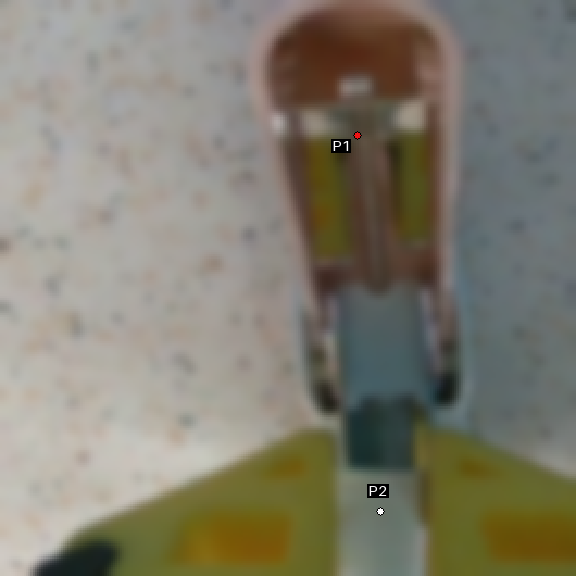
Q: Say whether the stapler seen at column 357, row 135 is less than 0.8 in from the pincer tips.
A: no
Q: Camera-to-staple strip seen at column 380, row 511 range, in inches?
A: 3.7 in
